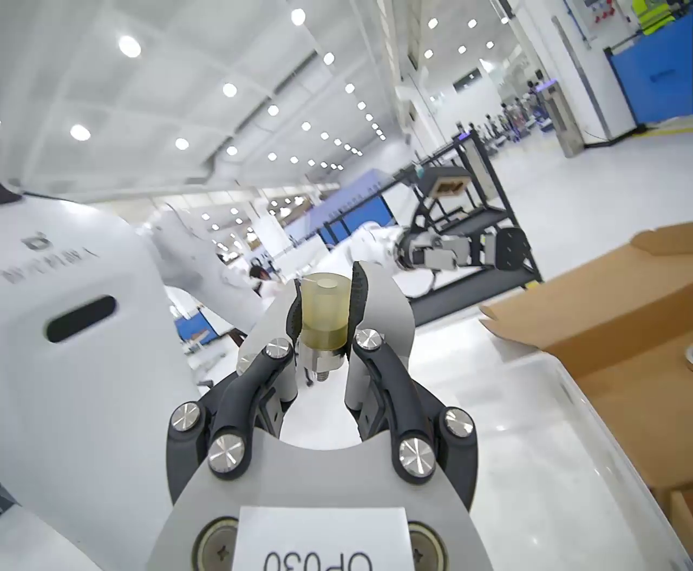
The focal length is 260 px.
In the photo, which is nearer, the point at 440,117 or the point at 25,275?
the point at 25,275

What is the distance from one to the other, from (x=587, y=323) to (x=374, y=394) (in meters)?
0.44

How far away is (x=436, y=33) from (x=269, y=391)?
554.8cm

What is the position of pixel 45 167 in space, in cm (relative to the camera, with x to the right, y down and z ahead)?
(-318.5, -132.6, 290.2)

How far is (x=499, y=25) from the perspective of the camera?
3812 mm

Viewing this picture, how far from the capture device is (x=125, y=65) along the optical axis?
2.47 meters

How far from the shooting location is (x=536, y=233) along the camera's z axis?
82.09 inches

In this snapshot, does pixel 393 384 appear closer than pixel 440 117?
Yes

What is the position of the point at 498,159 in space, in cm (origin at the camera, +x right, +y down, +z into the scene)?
(292.4, -201.0, 408.4)

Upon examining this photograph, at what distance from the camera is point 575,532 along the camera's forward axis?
0.21 m

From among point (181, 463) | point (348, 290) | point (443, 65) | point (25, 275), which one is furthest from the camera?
point (443, 65)

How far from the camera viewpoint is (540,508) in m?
0.25

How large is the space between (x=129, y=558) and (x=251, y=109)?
16.198 ft

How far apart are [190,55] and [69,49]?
3.745ft

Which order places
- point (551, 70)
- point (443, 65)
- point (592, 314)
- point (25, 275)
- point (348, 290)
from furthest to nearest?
point (443, 65) > point (551, 70) > point (592, 314) > point (25, 275) > point (348, 290)

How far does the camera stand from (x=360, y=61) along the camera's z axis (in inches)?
166.64

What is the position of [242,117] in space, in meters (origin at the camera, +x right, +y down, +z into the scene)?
(-1.284, -2.617, 4.141)

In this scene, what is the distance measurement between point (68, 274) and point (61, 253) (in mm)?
23

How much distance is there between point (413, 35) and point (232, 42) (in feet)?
9.31

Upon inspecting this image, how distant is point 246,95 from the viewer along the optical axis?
376.8 cm

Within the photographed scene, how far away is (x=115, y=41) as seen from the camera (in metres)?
2.21

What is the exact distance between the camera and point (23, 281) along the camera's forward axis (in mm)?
217
